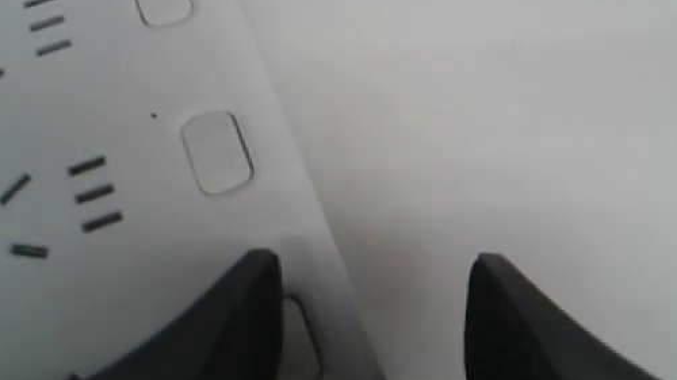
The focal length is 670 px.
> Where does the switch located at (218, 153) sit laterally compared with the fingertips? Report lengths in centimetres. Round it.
left 3
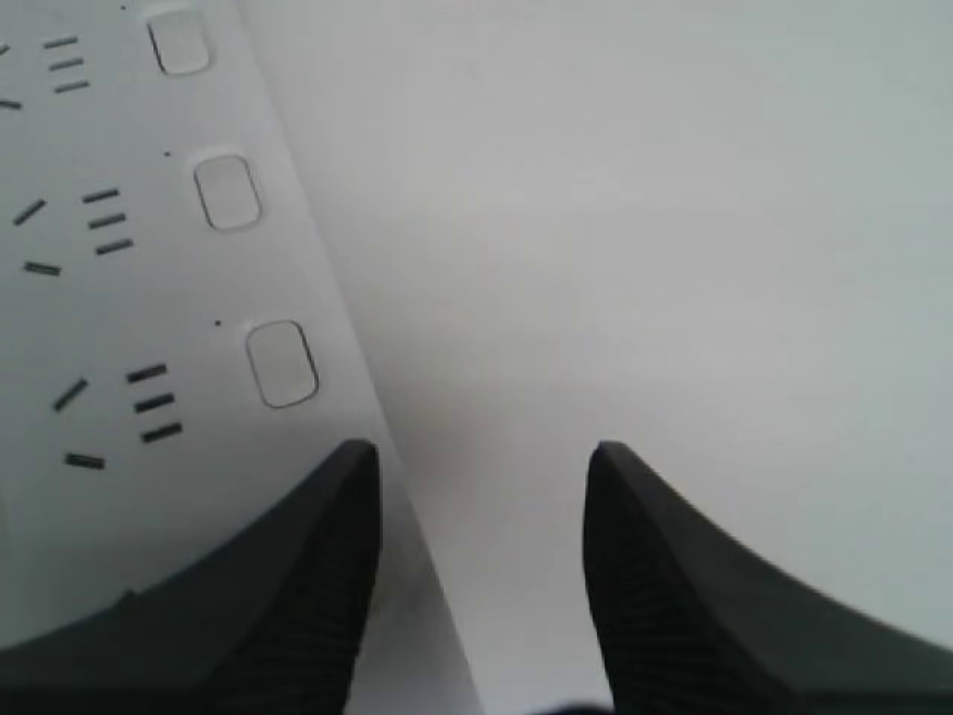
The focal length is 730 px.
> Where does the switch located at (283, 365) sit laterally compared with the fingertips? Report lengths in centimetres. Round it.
left 4
